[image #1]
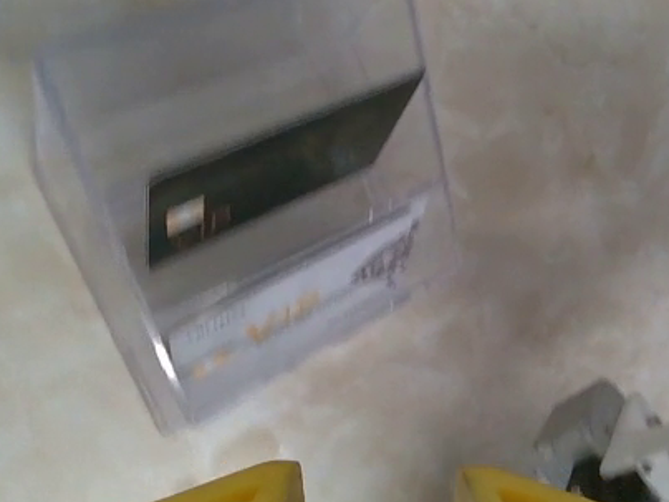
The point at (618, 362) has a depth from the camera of 33.6 centimeters.
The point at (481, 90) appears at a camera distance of 27.9 centimeters.
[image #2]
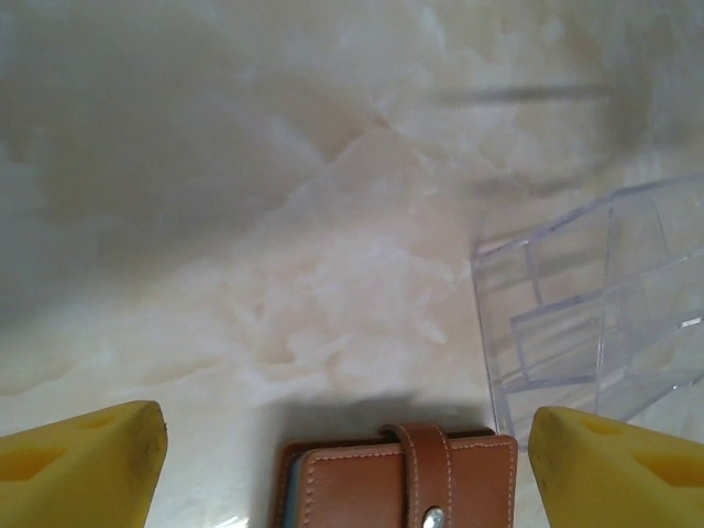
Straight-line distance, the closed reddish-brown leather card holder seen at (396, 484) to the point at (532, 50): 20.8 centimeters.
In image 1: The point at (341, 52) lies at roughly 24.4 centimeters from the camera.
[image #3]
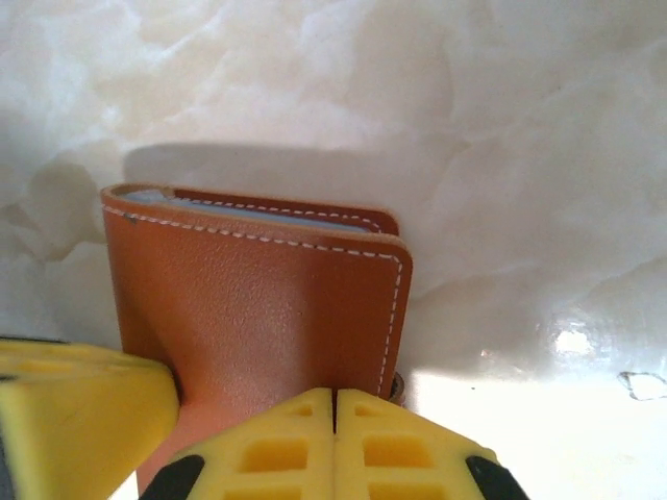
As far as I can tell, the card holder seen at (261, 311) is 9.0 centimeters from the camera.
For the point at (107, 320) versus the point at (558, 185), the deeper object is the point at (107, 320).
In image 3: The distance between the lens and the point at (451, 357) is 10.1 centimeters.
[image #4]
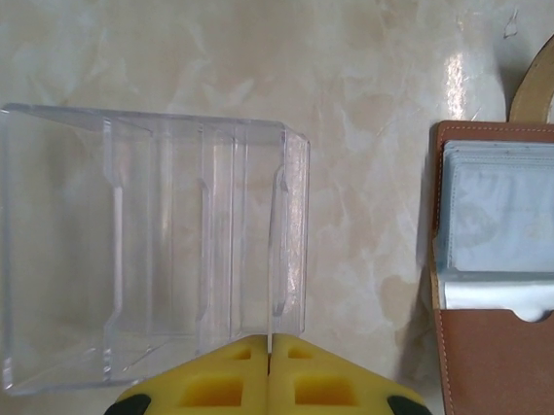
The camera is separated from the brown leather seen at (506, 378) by 19.2 centimeters.
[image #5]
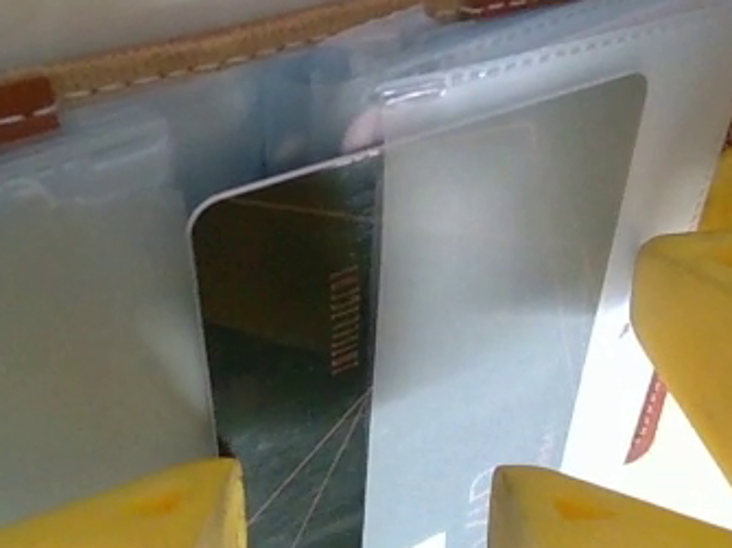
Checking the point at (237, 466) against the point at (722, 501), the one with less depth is the point at (237, 466).
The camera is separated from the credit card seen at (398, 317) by 10.0 centimeters.
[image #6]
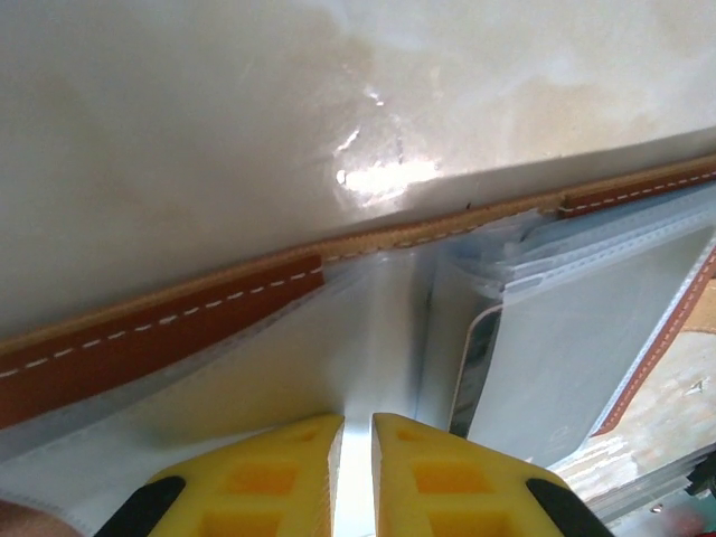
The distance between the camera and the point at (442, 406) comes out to 8.6 centimeters.
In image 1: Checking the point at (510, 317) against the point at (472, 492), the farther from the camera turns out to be the point at (510, 317).
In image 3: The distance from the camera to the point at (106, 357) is 10.6 centimeters.
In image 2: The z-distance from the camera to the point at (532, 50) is 21.2 centimeters.
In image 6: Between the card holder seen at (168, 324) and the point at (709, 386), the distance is 22.8 centimeters.
